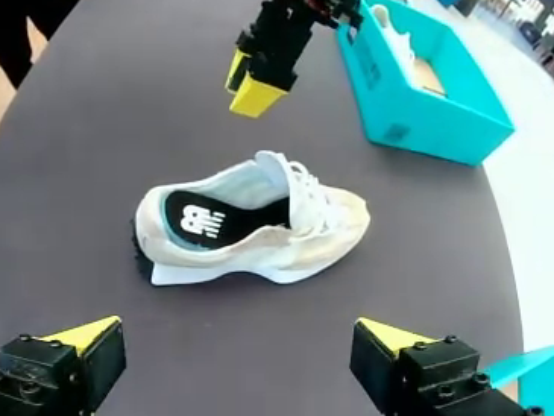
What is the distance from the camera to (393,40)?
576 millimetres

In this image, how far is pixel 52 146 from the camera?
0.383 meters

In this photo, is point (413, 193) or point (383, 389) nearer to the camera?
point (383, 389)

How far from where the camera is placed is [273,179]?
0.328 m

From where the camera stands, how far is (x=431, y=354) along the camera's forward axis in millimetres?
74

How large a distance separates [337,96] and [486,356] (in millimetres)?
550

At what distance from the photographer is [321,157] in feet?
1.638

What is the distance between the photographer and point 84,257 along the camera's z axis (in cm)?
33.4

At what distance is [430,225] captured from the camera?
19.73 inches

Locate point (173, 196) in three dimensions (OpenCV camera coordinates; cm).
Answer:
(-9.7, -1.1, 28.9)

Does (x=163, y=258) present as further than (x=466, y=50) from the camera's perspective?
No

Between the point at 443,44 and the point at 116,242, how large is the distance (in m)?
0.872

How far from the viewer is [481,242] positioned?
1.719 feet

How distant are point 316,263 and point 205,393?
7.87 inches

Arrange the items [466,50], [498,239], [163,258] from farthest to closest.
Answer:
1. [466,50]
2. [498,239]
3. [163,258]

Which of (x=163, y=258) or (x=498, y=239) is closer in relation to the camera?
(x=163, y=258)

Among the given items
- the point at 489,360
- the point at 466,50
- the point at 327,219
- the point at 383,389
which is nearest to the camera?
the point at 383,389

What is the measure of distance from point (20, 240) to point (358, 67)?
651mm

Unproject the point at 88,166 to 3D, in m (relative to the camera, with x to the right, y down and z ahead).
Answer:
(-0.261, -0.059, 0.388)

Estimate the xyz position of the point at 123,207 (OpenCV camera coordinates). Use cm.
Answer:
(-19.6, -0.1, 37.7)

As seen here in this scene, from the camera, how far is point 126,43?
1.699 feet

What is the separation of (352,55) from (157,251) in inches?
21.86

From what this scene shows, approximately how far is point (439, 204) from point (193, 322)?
45.5 centimetres
